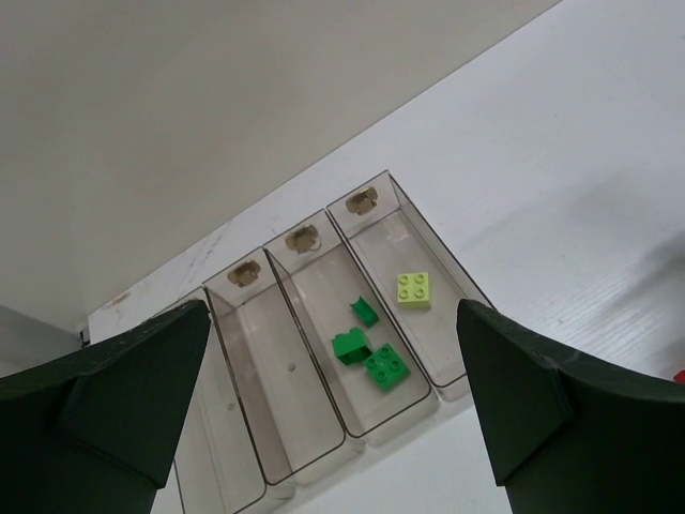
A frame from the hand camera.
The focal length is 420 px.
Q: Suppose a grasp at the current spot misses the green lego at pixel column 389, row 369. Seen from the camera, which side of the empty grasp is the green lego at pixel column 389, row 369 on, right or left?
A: Right.
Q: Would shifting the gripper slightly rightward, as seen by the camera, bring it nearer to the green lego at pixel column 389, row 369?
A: Yes.
